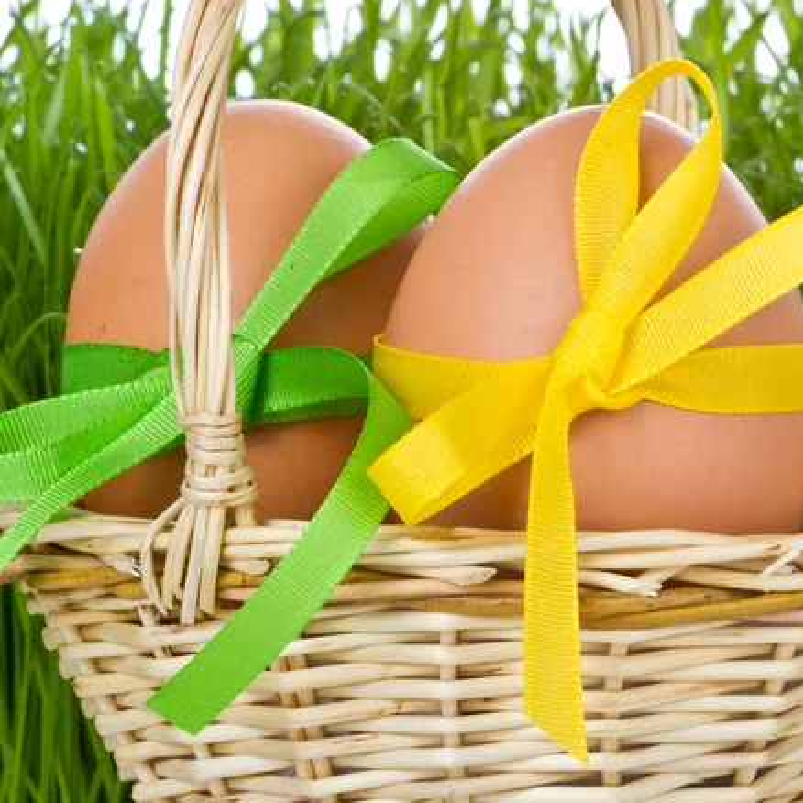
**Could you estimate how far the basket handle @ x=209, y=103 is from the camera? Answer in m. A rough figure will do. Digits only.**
0.24

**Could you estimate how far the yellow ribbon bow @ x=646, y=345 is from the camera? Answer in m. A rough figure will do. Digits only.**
0.24

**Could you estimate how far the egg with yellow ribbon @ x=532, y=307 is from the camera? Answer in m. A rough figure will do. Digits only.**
0.25

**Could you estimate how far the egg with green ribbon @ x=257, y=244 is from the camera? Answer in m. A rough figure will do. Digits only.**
0.27

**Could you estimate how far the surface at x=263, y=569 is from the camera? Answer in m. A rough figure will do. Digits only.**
0.24

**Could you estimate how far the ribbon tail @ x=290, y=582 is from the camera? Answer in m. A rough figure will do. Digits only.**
0.23

